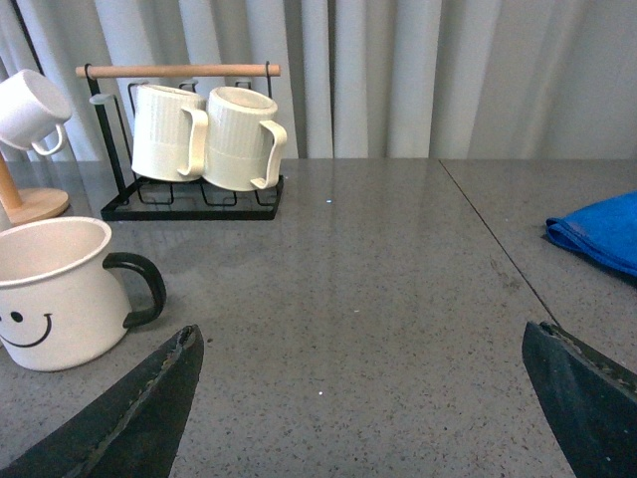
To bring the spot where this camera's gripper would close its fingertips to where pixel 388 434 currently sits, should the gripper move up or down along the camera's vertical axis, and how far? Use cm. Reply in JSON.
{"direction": "down", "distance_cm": 9.8}

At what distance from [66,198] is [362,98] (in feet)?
1.593

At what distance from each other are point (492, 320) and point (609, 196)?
0.368 meters

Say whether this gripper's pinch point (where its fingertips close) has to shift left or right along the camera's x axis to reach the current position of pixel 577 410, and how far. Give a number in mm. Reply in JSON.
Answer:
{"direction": "right", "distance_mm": 46}

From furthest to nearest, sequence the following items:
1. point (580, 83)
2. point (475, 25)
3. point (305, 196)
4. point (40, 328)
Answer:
1. point (580, 83)
2. point (475, 25)
3. point (305, 196)
4. point (40, 328)

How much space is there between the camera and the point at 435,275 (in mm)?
398

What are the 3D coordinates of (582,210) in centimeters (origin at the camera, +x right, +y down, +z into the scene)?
(30.7, -3.9, 45.8)

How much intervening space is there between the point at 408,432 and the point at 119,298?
9.20 inches

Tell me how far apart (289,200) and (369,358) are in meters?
0.309

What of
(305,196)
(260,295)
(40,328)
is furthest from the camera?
(305,196)

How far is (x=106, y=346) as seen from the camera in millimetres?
303

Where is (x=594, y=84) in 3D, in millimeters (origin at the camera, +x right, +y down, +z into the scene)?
(472, -274, 672)

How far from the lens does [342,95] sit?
0.671m

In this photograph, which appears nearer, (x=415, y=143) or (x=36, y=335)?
(x=36, y=335)

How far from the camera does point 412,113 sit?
68.9 centimetres

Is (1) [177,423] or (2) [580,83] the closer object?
(1) [177,423]

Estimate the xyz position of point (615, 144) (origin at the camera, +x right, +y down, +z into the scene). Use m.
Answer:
(0.538, -0.180, 0.713)

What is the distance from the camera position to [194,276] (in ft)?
1.314

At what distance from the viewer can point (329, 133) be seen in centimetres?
71.6

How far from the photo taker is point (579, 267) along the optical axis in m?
0.408

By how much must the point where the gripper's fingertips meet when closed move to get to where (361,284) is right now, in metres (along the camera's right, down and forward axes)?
(0.034, 0.017, 0.286)

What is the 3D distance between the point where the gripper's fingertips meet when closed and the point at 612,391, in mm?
54

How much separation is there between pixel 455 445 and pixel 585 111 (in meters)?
0.696

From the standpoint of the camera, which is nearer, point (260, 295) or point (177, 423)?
point (177, 423)

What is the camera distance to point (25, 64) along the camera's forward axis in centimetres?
63.7

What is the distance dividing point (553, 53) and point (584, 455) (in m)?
0.754

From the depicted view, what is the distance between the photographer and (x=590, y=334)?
0.324 metres
